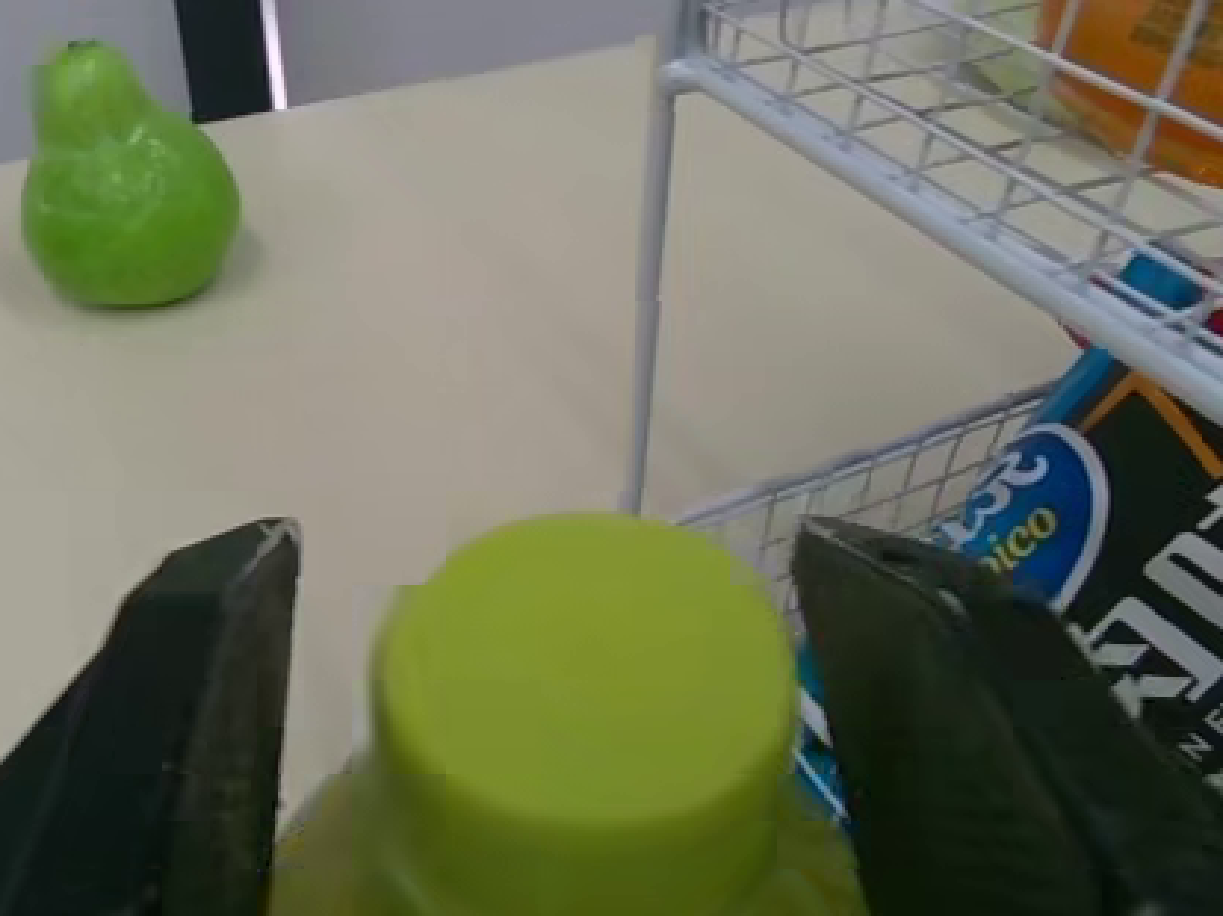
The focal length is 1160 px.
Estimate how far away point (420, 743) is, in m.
0.072
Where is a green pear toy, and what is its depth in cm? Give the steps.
Position in the image: (128, 205)
Opposite edges: (129, 63), (129, 305)
Apparent span = 305 − 63 = 242 px
Real span ≈ 8.1 cm
Distance from the camera = focal length × real span ÷ apparent span = 1160 × 8.1 ÷ 242 = 38.8 cm
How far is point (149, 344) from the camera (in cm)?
39.2
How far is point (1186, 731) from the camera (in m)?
0.157
